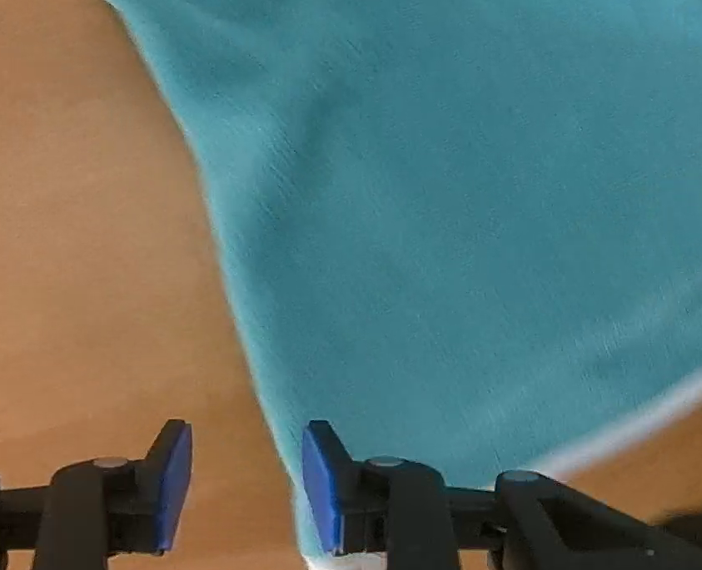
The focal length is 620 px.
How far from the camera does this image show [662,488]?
0.790 feet

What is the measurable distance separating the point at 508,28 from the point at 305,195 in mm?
114

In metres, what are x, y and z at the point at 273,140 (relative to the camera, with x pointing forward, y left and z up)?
(0.220, 0.027, 0.052)

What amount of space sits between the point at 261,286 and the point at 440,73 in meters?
0.11

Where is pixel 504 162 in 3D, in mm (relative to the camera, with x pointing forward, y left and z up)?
(236, -60, 47)

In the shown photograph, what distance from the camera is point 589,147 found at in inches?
9.50

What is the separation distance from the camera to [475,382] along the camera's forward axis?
0.23 meters

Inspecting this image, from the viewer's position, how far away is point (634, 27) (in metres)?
0.25

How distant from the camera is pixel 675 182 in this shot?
245mm

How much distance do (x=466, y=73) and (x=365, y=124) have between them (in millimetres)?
48

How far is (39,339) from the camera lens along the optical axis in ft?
0.72

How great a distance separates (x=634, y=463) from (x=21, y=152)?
284 millimetres

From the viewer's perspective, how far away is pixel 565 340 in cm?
23.3

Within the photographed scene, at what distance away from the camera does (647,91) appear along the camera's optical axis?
0.25 meters

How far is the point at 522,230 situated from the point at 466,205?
0.079 ft

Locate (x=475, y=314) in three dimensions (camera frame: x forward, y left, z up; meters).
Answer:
(0.229, -0.046, -0.011)

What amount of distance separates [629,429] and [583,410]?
25 mm

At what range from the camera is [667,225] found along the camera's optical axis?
242 millimetres
